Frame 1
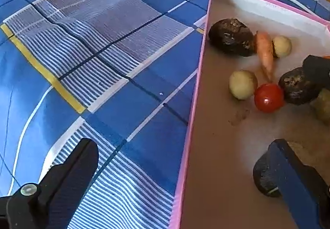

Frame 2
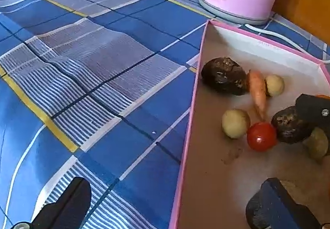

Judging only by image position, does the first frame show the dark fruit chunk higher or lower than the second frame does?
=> higher
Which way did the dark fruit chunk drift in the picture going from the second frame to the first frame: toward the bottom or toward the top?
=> toward the top
